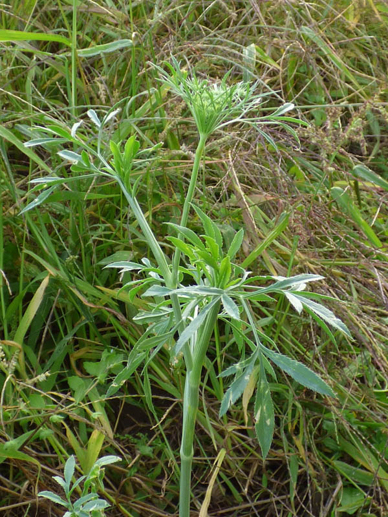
How far away from the viewer does the narrow green leaflet @ 264,413 sit?
around 417 millimeters
How far away does the ribbed stem @ 189,200 sit from the point where this was shot?
around 453 millimeters
Is point 196,105 less than 200 millimeters away from where the picture was taken?
nope
Tell me how far into the scene point 225,280 sits, measured from the camera.
around 426 millimeters
How far is the ribbed stem @ 189,200 to the narrow green leaflet @ 264,413?
around 121 millimeters
Tell me the distance from the viewpoint to point 192,96.
around 463 millimeters
How far is point 192,96 away from point 222,95?
around 18 millimeters
I'd like the distance from the camera to point 222,95.
around 456 millimeters
